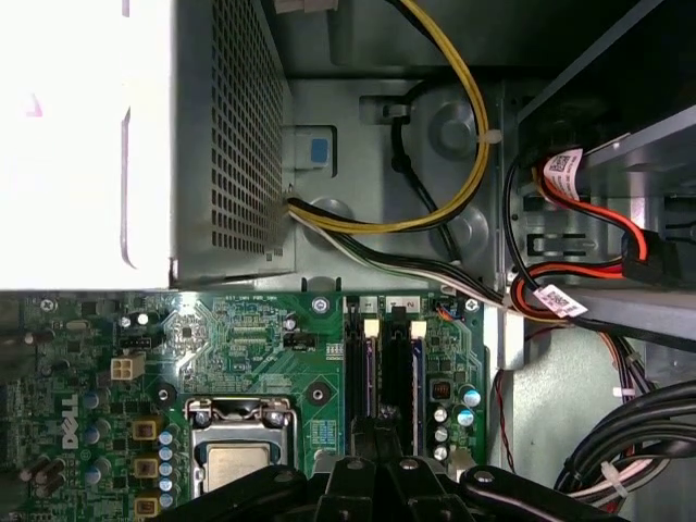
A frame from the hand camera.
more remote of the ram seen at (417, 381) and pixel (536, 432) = pixel (536, 432)
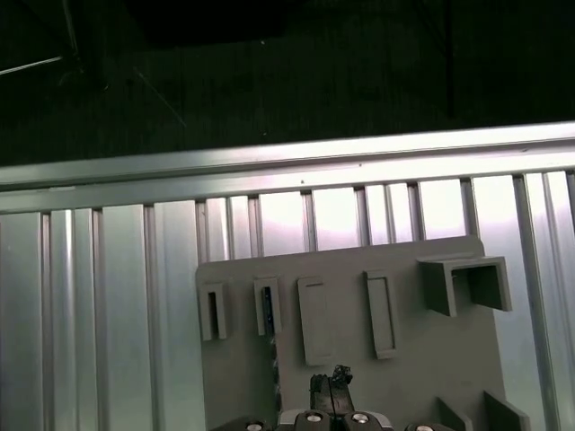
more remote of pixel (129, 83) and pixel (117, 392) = pixel (129, 83)
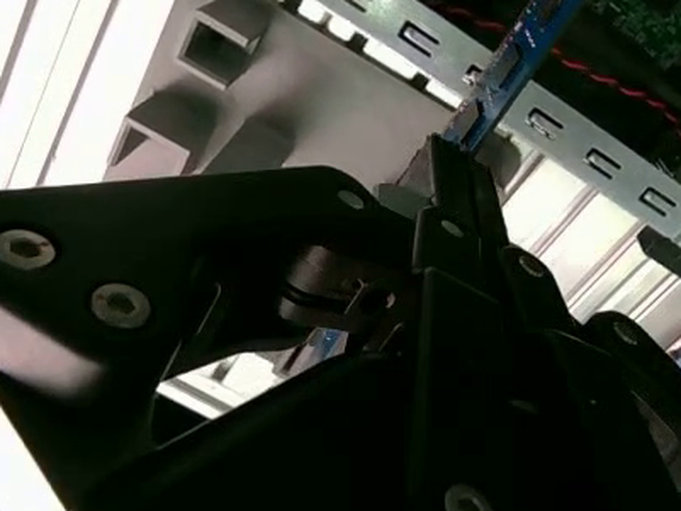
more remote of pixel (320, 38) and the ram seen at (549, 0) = pixel (320, 38)
